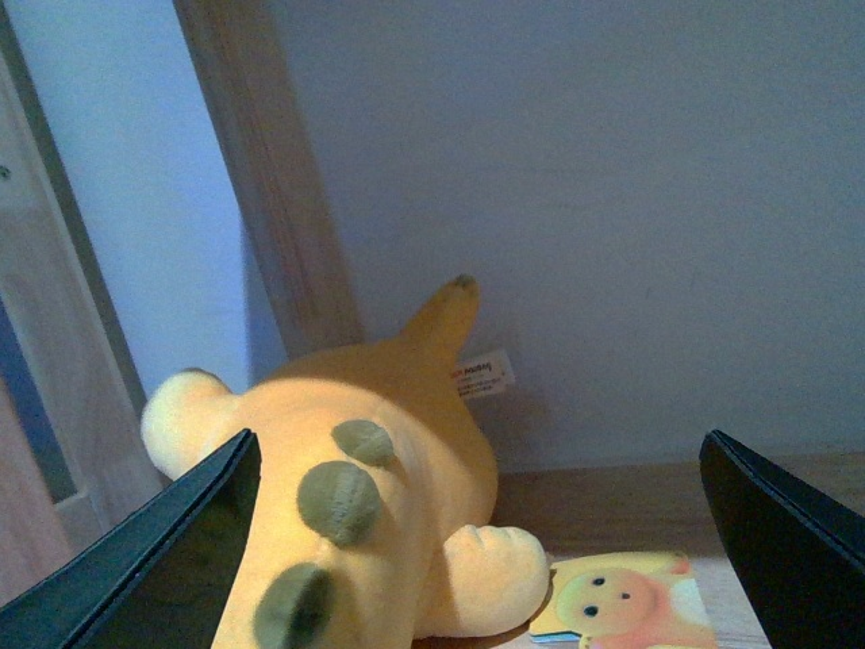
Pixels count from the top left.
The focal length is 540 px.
In the OpenGL convention, where the camera looks down the negative z axis, which object has a z value nearer to zero, the pointed ear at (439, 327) or the orange-yellow plush animal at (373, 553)? -> The orange-yellow plush animal.
If pixel size alone were used to judge real size, would that method overestimate or underestimate the orange-yellow plush animal relative to the pointed ear? -> Overestimate.
If pixels are streamed from the bottom row upward, does the pointed ear arrive before the orange-yellow plush animal? -> No.
